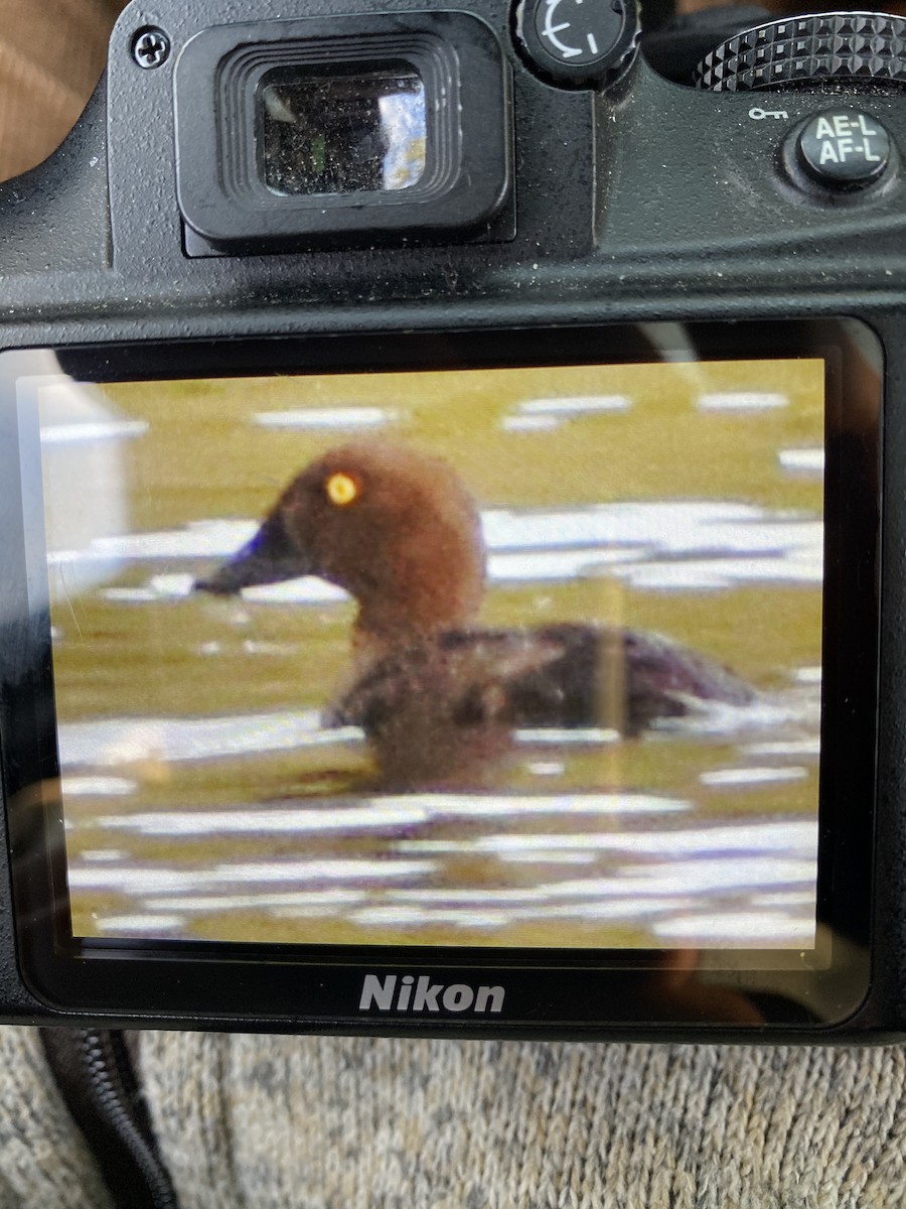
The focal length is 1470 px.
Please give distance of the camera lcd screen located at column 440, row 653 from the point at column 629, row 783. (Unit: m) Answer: Approx. 0.018 m.
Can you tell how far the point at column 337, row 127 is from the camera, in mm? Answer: Approx. 112 mm.
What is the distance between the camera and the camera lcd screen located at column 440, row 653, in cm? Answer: Approx. 11.6 cm.
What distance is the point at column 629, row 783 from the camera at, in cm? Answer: Approx. 11.7 cm.
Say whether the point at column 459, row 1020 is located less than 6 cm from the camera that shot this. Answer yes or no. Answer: No.
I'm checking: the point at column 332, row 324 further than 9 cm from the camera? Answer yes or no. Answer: Yes.
